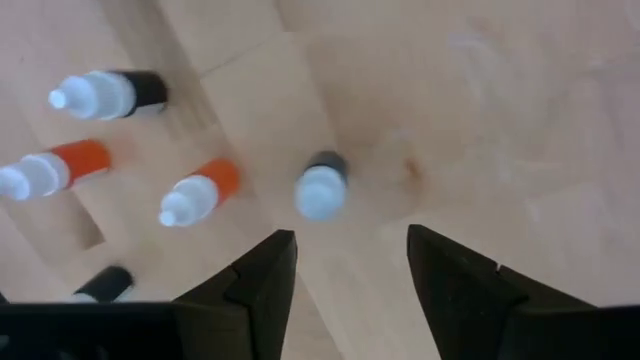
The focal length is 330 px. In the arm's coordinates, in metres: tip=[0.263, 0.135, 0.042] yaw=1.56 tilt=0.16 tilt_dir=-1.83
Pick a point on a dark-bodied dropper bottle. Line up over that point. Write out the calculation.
Dark-bodied dropper bottle: pixel (320, 188)
Spot straight below the gripper: (358, 191)
Gap right in the image ≈ -0.011 m
Gap up in the image ≈ 0.015 m
Image right, in the arm's axes = (cos(yaw), sin(yaw)) = (cos(1.56), sin(1.56)) = (0.011, 1.000)
Image up, in the arm's axes = (-sin(yaw), cos(yaw)) = (-1.000, 0.011)
Move = gap right × image right + gap up × image up = -0.011 × (0.011, 1.000) + 0.015 × (-1.000, 0.011) = (-0.015, -0.011) m
Goal = tip + move = (0.263, 0.135) + (-0.015, -0.011) = (0.248, 0.124) m
Distance to move = √((-0.015)² + (-0.011)²) = 0.019 m
Lined up before the move (within 0.02 m)? 0.019 < 0.02, so yes
